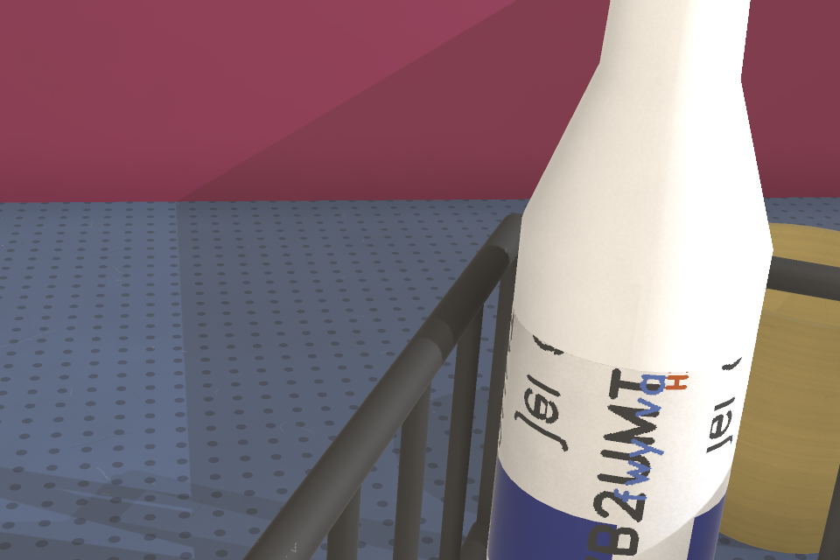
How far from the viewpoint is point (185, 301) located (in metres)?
0.567

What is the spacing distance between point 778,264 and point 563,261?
90 millimetres

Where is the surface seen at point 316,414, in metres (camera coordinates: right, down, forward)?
(-0.040, 0.052, 0.480)

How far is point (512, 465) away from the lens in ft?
1.015

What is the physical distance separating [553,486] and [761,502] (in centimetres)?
13.8

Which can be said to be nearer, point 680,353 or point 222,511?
point 680,353

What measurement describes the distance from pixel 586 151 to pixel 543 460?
76 mm

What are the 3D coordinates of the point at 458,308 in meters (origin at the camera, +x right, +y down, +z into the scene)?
(0.009, 0.007, 0.298)

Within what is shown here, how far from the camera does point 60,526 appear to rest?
40.3 cm

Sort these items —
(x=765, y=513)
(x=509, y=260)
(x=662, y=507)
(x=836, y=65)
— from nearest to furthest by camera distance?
(x=662, y=507) → (x=509, y=260) → (x=765, y=513) → (x=836, y=65)

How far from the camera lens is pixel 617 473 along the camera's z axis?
290mm

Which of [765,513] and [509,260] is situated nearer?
[509,260]

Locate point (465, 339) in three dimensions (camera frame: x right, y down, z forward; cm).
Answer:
(1.2, 1.6, 32.4)

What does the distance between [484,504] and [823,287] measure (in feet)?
0.424

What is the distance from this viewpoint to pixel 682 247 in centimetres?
26.9

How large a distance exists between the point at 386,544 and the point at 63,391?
0.516 ft

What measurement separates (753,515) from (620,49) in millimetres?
203

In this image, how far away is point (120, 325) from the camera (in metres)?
0.540

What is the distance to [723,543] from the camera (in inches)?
16.45

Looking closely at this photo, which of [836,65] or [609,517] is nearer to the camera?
[609,517]

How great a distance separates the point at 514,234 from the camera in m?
0.347

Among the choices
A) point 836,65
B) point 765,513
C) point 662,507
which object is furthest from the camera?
point 836,65

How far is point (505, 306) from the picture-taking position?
1.211 feet
